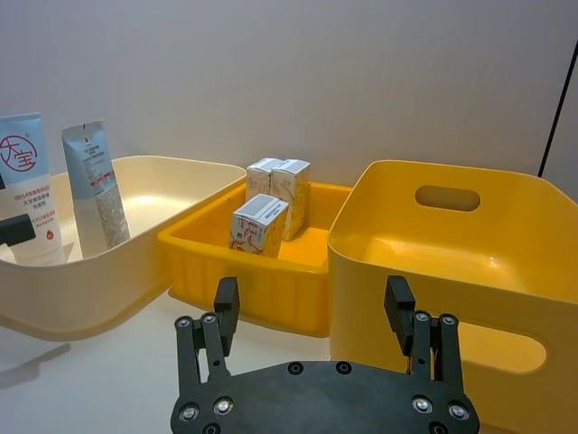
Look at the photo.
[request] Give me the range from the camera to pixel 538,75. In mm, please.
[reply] 393
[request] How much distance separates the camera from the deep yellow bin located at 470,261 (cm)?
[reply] 46.3
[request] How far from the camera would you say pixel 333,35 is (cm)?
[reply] 45.4
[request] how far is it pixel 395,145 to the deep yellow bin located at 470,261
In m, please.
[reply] 0.183
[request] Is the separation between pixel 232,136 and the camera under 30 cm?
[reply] No.
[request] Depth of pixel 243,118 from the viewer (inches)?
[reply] 21.3
